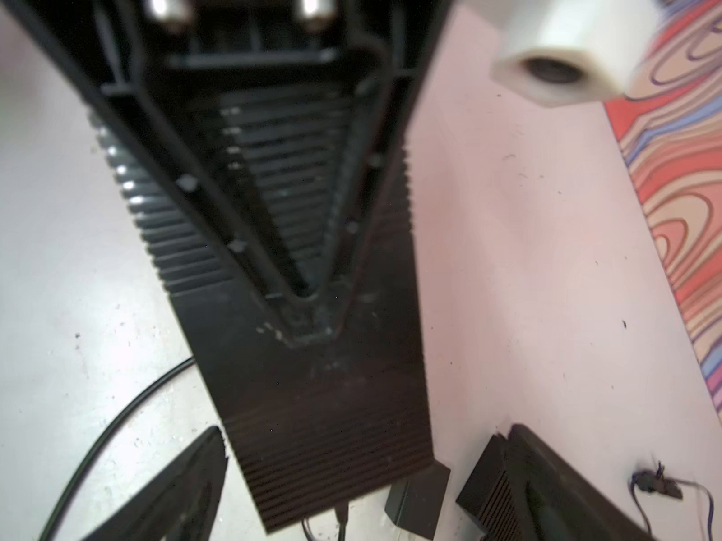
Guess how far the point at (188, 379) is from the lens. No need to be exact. 231 mm.
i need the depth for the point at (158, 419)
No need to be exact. 220 mm.
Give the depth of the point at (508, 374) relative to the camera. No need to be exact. 307 mm.
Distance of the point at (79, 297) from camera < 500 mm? Yes.
